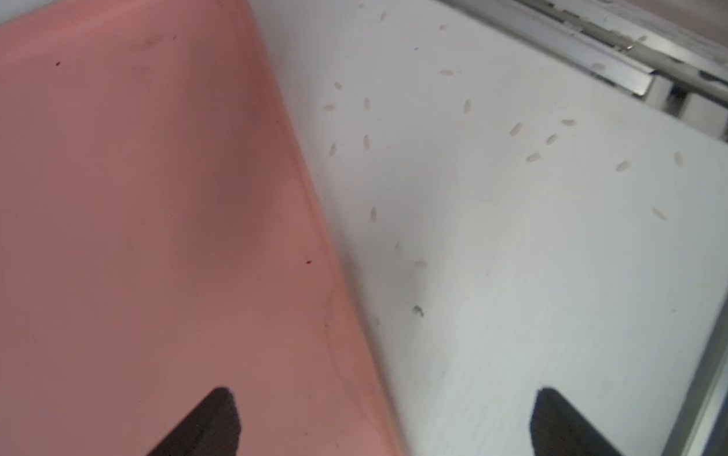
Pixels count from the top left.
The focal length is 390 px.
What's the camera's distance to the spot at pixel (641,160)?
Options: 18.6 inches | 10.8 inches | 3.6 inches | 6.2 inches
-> 6.2 inches
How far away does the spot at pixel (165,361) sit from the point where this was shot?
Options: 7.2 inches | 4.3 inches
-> 7.2 inches
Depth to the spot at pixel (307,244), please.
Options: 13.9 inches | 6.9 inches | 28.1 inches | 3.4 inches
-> 6.9 inches
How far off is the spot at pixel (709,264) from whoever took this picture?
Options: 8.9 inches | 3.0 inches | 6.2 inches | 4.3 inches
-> 6.2 inches
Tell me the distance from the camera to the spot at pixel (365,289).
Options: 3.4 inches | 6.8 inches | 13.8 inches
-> 6.8 inches
